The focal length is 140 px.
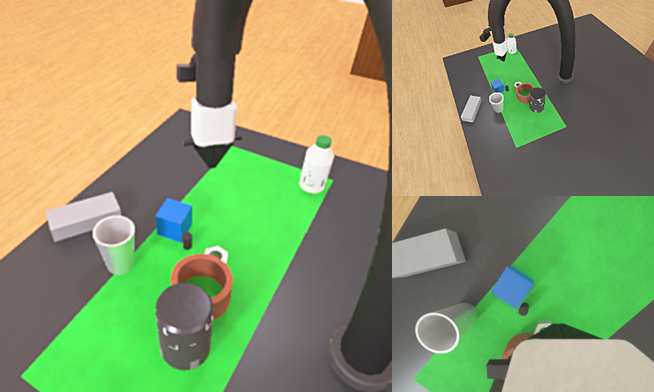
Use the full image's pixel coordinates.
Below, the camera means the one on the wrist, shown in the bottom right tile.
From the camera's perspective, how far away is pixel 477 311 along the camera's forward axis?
303 millimetres

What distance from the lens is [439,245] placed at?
0.251 meters

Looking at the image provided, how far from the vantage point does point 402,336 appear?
1.105 ft

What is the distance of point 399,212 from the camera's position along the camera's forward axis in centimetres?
105.7

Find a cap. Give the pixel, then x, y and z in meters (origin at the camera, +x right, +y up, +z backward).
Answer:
(524,309), at (0.003, -0.028, -0.259)

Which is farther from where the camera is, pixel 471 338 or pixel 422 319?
pixel 471 338

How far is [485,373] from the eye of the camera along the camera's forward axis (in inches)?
13.16

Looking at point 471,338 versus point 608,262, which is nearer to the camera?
point 608,262

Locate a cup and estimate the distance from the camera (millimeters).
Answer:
(442, 330), 267 millimeters

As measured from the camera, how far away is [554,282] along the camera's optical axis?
271mm

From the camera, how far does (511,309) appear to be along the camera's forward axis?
0.293 meters

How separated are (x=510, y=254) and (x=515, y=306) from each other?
102mm

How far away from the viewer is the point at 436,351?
23.0 centimetres

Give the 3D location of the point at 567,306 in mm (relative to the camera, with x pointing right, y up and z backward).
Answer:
(89, -24, -278)

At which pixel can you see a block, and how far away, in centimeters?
(421, 253), 25.8 centimeters

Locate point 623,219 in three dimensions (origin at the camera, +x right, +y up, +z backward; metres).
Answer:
(0.177, 0.130, -0.233)

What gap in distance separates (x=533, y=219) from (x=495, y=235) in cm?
7.5

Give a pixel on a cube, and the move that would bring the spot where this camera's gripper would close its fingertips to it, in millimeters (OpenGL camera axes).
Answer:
[512,286], offset (-47, 44, -107)

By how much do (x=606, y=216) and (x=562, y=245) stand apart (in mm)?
89

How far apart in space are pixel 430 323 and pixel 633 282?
0.367 metres
